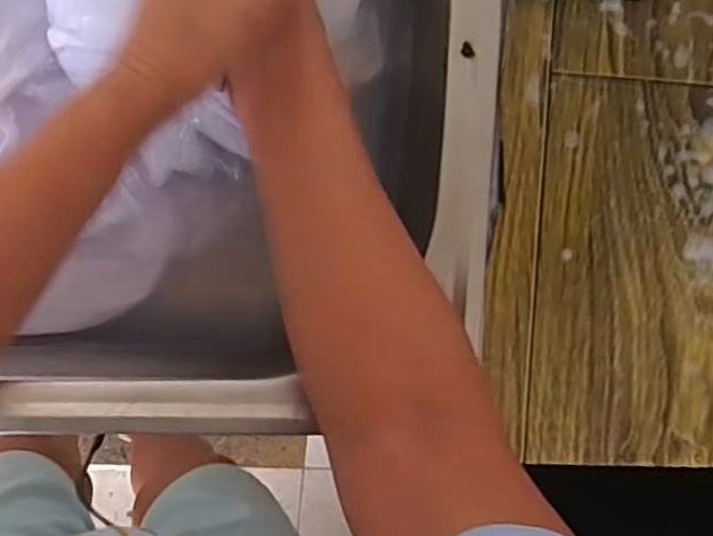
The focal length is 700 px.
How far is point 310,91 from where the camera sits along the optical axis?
0.355 metres

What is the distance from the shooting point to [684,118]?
1.395 feet

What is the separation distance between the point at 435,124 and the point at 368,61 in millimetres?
71

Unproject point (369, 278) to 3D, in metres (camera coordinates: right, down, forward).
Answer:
(0.005, 0.004, 0.342)

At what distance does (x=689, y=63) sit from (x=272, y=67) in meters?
0.244

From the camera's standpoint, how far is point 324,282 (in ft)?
1.149

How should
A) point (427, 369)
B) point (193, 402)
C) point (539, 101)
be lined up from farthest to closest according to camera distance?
point (539, 101) → point (193, 402) → point (427, 369)

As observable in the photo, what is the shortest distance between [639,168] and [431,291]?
0.168m

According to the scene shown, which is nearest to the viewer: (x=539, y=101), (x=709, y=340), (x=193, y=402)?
(x=193, y=402)

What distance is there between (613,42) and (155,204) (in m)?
0.276

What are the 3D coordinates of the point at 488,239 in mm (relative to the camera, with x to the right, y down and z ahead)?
(71, -17, 399)

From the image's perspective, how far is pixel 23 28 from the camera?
35.9 centimetres

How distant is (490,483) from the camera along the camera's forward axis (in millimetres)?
297

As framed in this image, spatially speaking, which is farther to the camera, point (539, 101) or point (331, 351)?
point (539, 101)

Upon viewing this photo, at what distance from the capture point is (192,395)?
364 millimetres

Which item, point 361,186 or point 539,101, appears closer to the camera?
point 361,186

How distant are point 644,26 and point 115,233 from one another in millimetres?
325

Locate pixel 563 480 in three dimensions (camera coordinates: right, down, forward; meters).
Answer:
(0.209, 0.215, 0.781)

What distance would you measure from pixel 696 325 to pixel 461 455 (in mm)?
215

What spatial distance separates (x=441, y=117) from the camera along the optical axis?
1.281ft

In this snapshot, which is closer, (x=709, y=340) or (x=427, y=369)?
(x=427, y=369)

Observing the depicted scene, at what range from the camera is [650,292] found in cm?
43.3

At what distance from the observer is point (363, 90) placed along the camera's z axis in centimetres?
44.0
